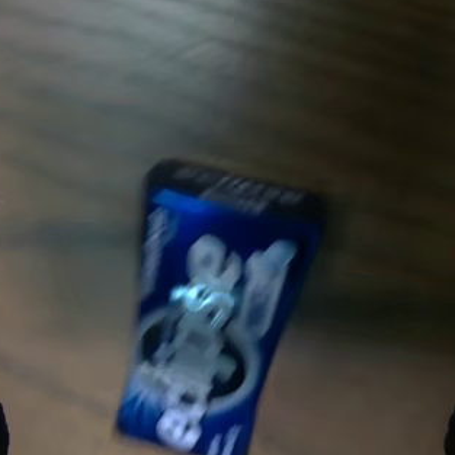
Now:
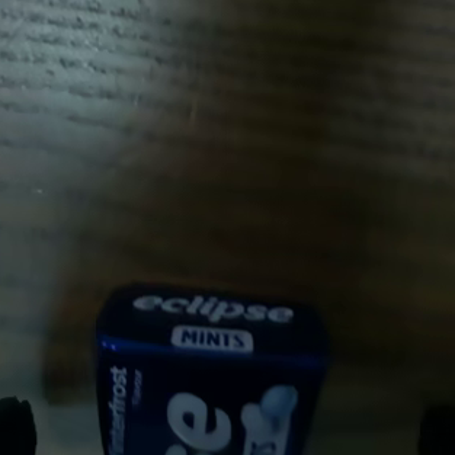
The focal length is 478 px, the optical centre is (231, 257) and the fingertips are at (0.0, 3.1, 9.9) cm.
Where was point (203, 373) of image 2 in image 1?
[224, 221]
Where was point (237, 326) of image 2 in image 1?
[256, 195]
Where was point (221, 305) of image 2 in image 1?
[247, 183]
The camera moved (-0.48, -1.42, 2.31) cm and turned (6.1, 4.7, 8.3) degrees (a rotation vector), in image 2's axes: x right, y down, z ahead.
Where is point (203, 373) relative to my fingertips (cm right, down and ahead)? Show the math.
In image 1: (224, 221)
Lens distortion: small
Without the rotation = (224, 221) rotated by (-6.1, -4.7, -8.3) degrees = (183, 276)
Disparity in y = 276 - 373 = -97 px
Pixels from centre = 276 - 257 = 19 px
Depth = (focal length * move down - pixels from centre * move ahead) / disparity = (478 * (-1.42) - 19 * 2.31) / (-97) = (-678.76 - 43.89) / (-97) = -722.65 / (-97) = 7.5 cm
Right of the camera = (x - centre x) * depth / focal length = (203 - 231) * 7.5 / 478 = -0.4 cm
Down from the camera = (y - centre y) * depth / focal length = (373 - 257) * 7.5 / 478 = 1.8 cm
Offset = (right, down, depth) - fingertips = (-0.4, 1.8, 7.5) - (0.0, 3.1, 9.9) = (-0.4, -1.3, -2.4) cm
Between the fingers? no
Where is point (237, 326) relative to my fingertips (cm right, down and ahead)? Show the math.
In image 1: (256, 195)
Lens distortion: small
Without the rotation = (256, 195) rotated by (-6.1, -4.7, -8.3) degrees = (211, 246)
Disparity in y = 246 - 326 = -80 px
Pixels from centre = 246 - 257 = -11 px
Depth = (focal length * move down - pixels from centre * move ahead) / disparity = (478 * (-1.42) - (-11) * 2.31) / (-80) = (-678.76 - (-25.41)) / (-80) = -653.35 / (-80) = 8.2 cm
Right of the camera = (x - centre x) * depth / focal length = (237 - 231) * 8.2 / 478 = 0.1 cm
Down from the camera = (y - centre y) * depth / focal length = (326 - 257) * 8.2 / 478 = 1.2 cm
Offset = (right, down, depth) - fingertips = (0.1, 1.2, 8.2) - (0.0, 3.1, 9.9) = (0.1, -1.9, -1.7) cm
Between the fingers? no
